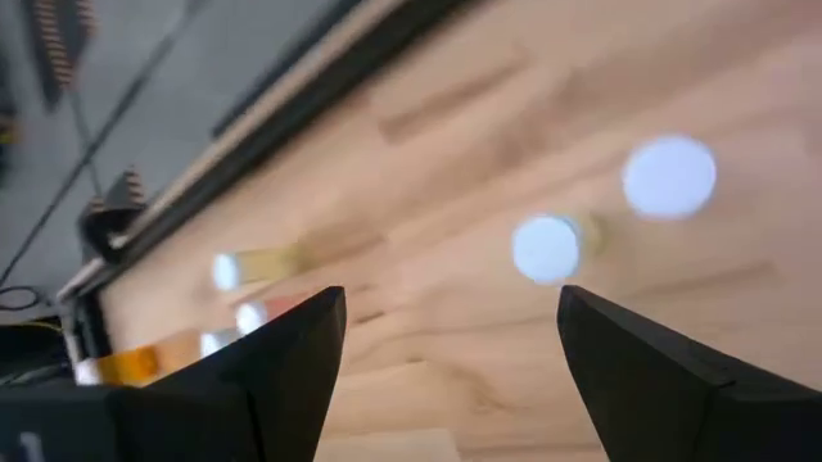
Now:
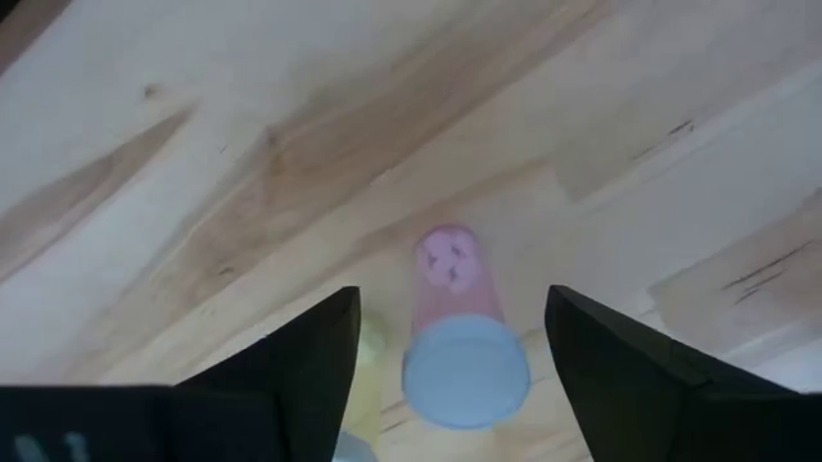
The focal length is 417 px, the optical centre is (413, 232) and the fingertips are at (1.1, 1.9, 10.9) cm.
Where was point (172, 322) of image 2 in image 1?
[466, 192]
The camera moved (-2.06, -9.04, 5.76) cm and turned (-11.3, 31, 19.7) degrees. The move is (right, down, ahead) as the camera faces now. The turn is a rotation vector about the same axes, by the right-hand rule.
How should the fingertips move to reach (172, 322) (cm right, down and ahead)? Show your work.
Same point in image 1: (466, 192)
Lens distortion: small
Corrected for the turn = (466, 192) rotated by (11.3, -31, -19.7) degrees = (195, 123)
Parallax in y = 123 − 322 = -199 px
Pixels from centre = 123 − 232 = -109 px
Depth = (focal length × move down − pixels from centre × move ahead) ÷ parallax = (417 × (-9.04) − (-109) × 5.76) ÷ (-199) = (-3769.68 − (-627.84)) ÷ (-199) = -3141.84 ÷ (-199) = 15.8 cm
Right of the camera = (x − centre x) × depth ÷ focal length = (172 − 413) × 15.8 ÷ 417 = -9.1 cm
Down from the camera = (y − centre y) × depth ÷ focal length = (322 − 232) × 15.8 ÷ 417 = 3.4 cm
Offset = (right, down, depth) − fingertips = (-9.1, 3.4, 15.8) − (1.1, 1.9, 10.9) = (-10.2, 1.5, 4.9) cm
Would the fingertips close on that exact spot? no
